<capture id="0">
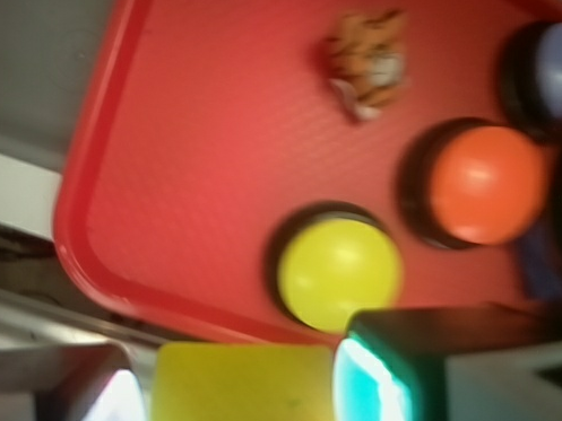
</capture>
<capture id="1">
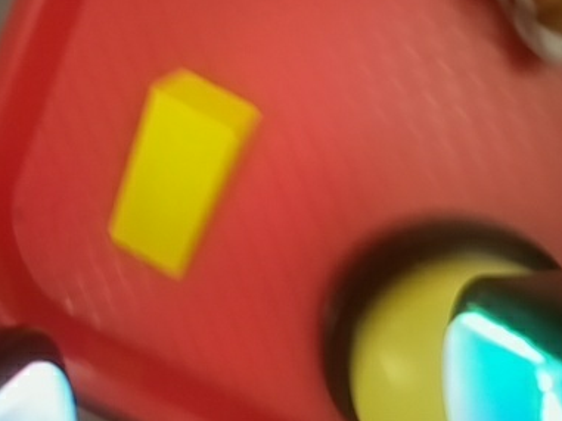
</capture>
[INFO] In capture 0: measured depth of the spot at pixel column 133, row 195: 23.0 cm
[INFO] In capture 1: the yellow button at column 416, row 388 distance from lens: 13.6 cm
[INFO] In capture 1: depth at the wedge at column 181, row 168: 15.1 cm
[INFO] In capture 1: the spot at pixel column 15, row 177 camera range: 16.8 cm
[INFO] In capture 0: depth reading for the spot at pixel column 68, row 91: 22.9 cm
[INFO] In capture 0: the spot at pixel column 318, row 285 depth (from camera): 21.9 cm
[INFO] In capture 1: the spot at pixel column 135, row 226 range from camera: 16.3 cm
